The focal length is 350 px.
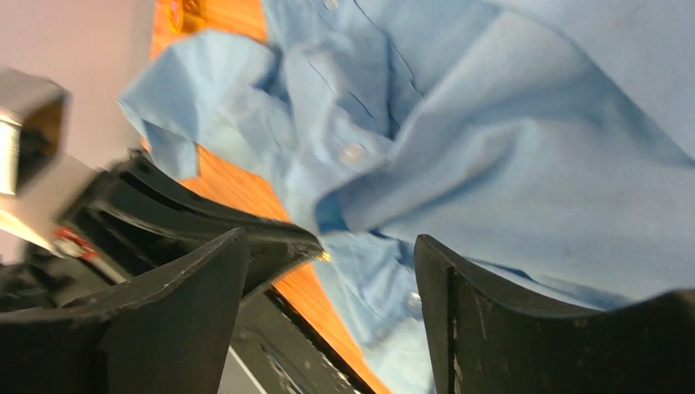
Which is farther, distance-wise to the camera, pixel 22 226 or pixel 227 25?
pixel 227 25

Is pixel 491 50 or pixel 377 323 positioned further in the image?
pixel 377 323

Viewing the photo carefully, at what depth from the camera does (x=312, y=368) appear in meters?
0.383

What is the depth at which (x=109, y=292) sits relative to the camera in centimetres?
8.3

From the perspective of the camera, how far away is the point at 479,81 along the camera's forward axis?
0.616 feet

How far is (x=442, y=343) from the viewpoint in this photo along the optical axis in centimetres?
10.4

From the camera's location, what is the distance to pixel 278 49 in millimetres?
370

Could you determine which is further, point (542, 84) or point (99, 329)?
point (542, 84)

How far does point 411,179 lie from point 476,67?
2.75 inches

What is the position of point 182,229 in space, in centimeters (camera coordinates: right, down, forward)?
(-8.4, 1.8, 18.2)

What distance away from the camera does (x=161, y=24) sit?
0.544m

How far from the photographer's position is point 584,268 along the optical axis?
190 mm

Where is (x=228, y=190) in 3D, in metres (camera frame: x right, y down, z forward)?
(-0.153, -0.007, 0.463)

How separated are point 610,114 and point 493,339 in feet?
0.543

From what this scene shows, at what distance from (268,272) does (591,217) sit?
0.606 ft

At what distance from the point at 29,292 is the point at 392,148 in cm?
21.4

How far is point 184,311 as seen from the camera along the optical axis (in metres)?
0.092
